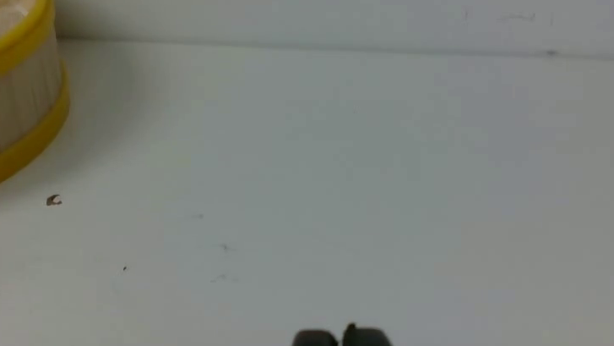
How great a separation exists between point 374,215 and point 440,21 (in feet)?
0.672

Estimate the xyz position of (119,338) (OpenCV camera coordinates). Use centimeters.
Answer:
(-7.9, 7.0, 32.2)

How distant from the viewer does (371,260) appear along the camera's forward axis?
1.189 feet

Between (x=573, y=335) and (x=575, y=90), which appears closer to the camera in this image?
(x=573, y=335)

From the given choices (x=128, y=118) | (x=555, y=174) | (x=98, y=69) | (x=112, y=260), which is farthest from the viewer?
(x=98, y=69)

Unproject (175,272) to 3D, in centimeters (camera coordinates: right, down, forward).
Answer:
(-6.1, 4.6, 35.6)

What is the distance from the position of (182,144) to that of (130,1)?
0.154 m

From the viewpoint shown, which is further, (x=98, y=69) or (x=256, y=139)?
(x=98, y=69)

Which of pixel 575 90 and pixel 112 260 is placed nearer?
pixel 112 260

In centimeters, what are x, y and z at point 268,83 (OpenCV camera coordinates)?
(-2.5, -6.0, 51.3)

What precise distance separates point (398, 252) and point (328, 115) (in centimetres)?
13.6

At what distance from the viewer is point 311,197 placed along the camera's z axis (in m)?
0.405

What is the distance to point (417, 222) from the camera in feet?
1.267

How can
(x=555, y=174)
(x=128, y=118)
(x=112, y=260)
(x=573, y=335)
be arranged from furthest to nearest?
(x=128, y=118) > (x=555, y=174) > (x=112, y=260) > (x=573, y=335)

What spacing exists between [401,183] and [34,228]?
19.1 cm

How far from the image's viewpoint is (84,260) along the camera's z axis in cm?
36.4

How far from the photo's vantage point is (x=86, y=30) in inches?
22.36

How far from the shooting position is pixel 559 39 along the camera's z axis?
1.774 feet

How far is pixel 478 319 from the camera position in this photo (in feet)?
1.080

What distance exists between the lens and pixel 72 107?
1.600ft

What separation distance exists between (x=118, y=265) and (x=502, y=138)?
0.768 feet

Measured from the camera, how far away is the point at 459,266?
1.176ft

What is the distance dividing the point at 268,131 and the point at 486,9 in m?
0.186
